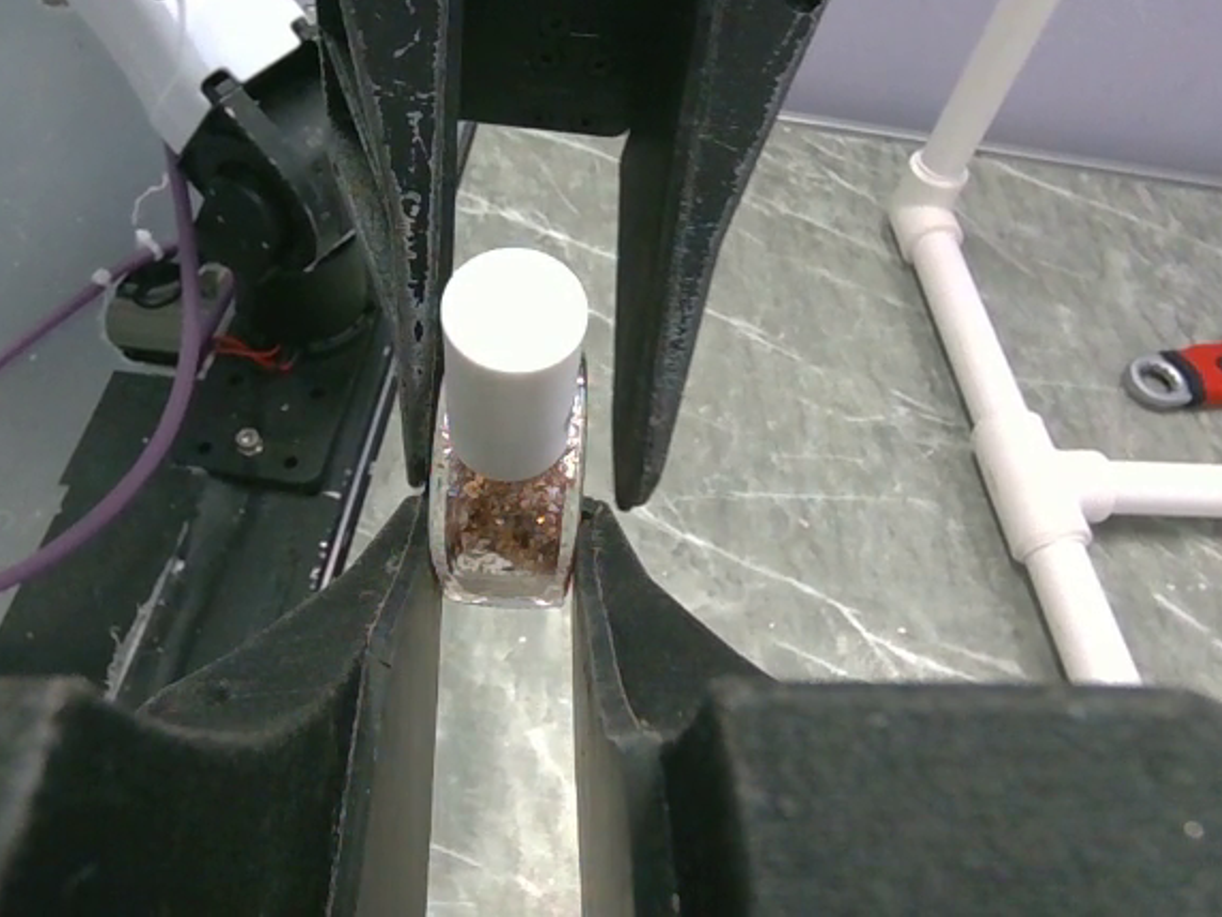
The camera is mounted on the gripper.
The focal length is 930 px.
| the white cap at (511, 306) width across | 1.4 centimetres |
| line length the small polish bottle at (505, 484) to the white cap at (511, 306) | 3.0 centimetres |
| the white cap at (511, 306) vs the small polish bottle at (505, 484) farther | the small polish bottle |
